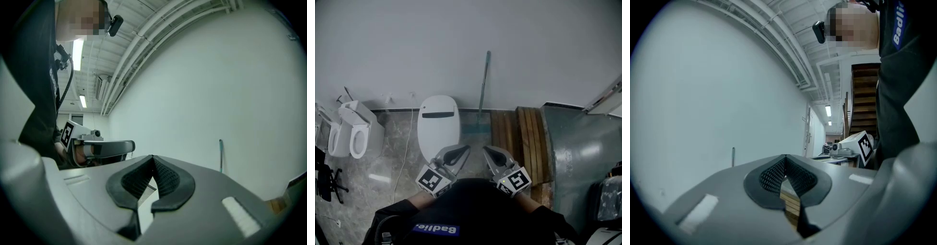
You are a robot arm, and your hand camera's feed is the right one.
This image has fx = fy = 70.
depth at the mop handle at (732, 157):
56 centimetres
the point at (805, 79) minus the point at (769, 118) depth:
48 centimetres
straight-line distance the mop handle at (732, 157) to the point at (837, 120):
455 centimetres
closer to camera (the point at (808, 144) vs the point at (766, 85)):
the point at (766, 85)
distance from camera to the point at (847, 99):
172 centimetres
